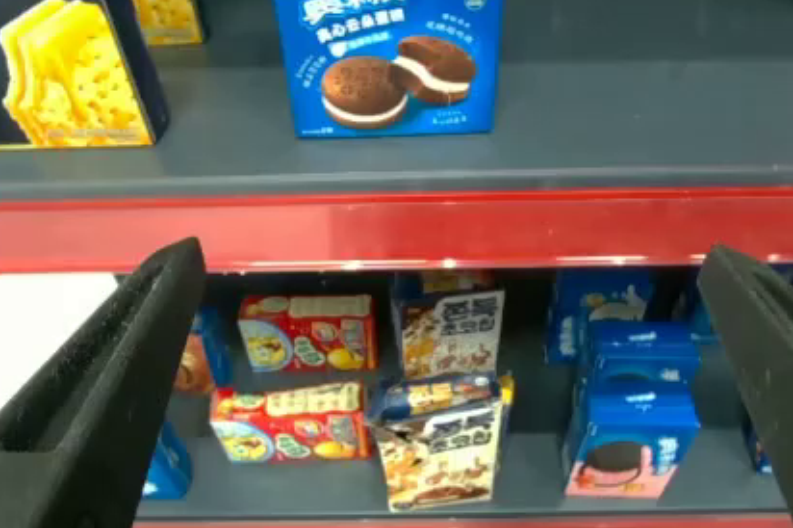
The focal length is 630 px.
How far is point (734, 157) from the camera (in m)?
0.309
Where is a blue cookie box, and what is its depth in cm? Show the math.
Location: (385, 39)
Edges: (281, 41), (499, 41)
Size in the image = 499 − 281 = 218 px
True size ≈ 10.1 cm
Distance from the camera = focal length × true size / size in the image = 630 × 10.1 / 218 = 29.2 cm
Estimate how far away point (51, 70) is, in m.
0.303
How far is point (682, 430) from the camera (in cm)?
51.2
